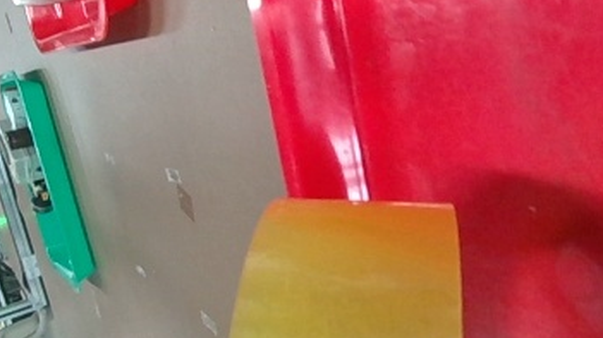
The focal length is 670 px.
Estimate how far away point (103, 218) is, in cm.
82.2
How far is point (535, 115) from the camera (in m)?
0.20
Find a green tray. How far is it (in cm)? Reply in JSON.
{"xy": [74, 253], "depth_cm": 97.4}
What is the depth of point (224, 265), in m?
0.49
